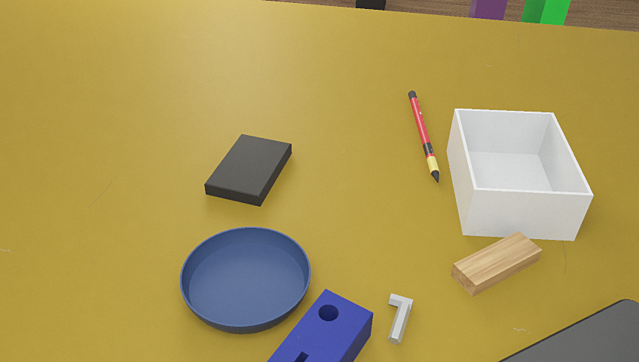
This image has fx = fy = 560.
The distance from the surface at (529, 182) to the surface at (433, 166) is 3 inches.
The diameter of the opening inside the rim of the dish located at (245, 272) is 3 inches.
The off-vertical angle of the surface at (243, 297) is 90 deg.
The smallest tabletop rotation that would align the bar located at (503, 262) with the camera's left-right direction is 31 deg.
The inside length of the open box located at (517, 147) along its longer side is 4 inches.
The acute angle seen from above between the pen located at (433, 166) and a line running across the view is 89 deg.
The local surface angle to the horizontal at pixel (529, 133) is 90 deg.
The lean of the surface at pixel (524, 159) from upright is 90 deg.
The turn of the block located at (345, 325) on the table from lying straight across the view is 58 deg.
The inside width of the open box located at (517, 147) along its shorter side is 3 inches.
